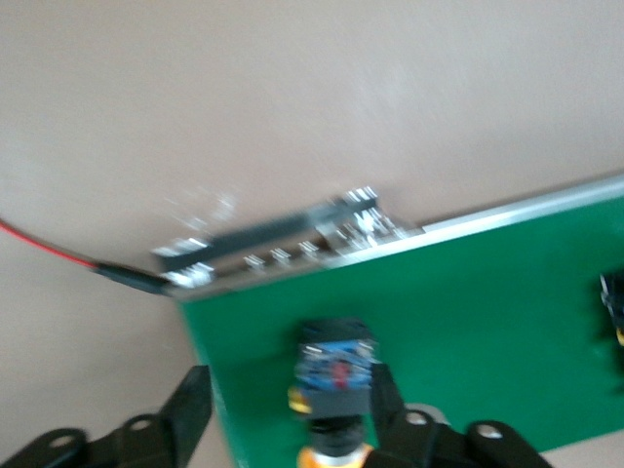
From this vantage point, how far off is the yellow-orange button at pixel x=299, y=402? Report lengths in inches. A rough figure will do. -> 7
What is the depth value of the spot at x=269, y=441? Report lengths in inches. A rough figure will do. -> 8
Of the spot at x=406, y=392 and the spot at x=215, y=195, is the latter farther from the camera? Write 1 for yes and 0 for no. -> 1
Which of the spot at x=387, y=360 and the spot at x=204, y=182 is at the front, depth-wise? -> spot at x=387, y=360
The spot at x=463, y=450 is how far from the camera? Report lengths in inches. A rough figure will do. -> 4
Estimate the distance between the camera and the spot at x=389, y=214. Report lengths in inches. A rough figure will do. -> 10
